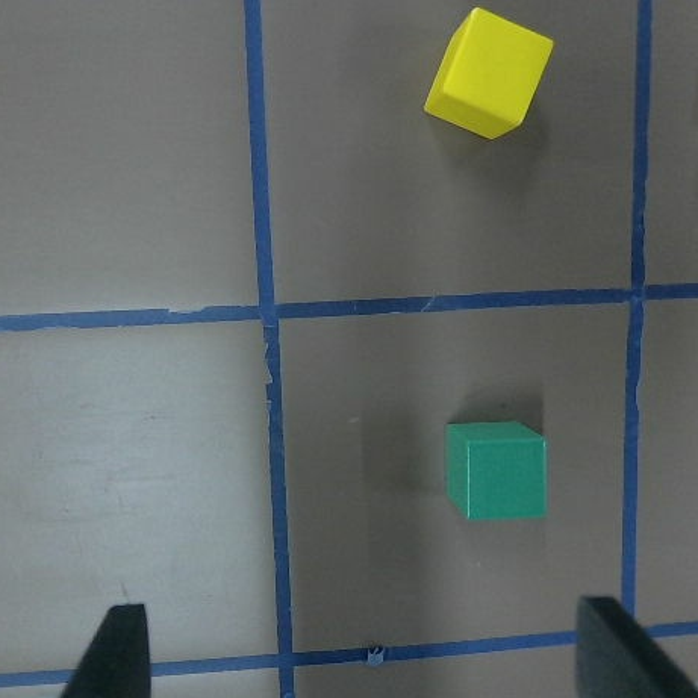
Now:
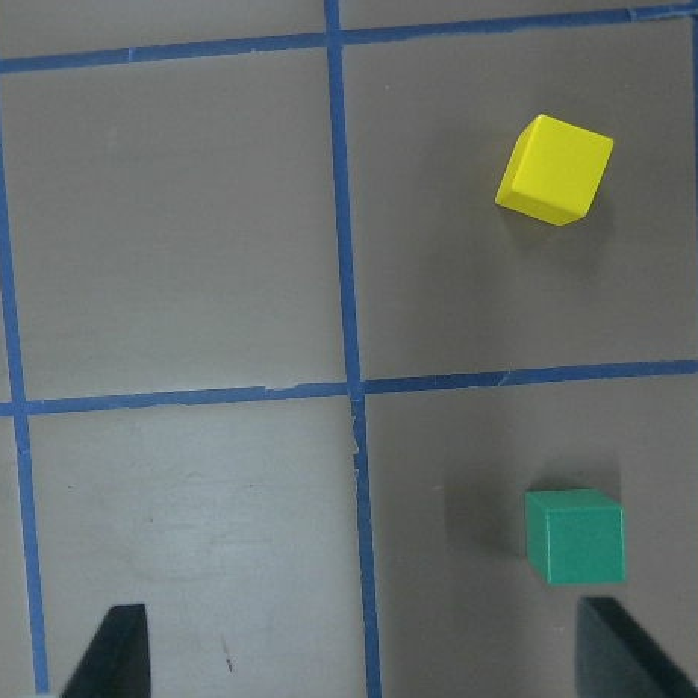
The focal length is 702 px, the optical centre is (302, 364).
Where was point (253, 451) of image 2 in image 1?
[155, 380]
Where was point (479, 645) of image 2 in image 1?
[394, 583]
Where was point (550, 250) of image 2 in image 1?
[481, 165]
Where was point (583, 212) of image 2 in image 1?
[518, 121]
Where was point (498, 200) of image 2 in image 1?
[428, 107]
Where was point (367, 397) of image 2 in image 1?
[281, 322]
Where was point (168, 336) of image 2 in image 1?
[57, 250]
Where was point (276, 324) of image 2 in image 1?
[181, 239]
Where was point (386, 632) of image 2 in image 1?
[298, 571]
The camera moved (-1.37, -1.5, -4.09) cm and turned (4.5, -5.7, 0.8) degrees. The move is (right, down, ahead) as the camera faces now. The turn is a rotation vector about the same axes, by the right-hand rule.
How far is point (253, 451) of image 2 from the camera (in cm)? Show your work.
Match in image 1: (155, 380)
Lens distortion: small
Corrected for the turn = (155, 380) rotated by (-4.5, 5.7, -0.8) degrees = (227, 436)
Disparity in x = 227 - 253 = -26 px
Pixels from centre = 227 - 302 = -75 px
Depth = (focal length × move right - pixels from centre × move ahead) / disparity = (702 × (-1.37) - (-75) × (-4.09)) / (-26) = (-961.74 - 306.75) / (-26) = -1268.49 / (-26) = 48.8 cm
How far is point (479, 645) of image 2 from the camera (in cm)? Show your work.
Match in image 1: (394, 583)
Lens distortion: small
Corrected for the turn = (394, 583) rotated by (-4.5, 5.7, -0.8) degrees = (474, 648)
Disparity in x = 474 - 479 = -5 px, too small to triangulate
Estimated depth ≈ 49.3 cm
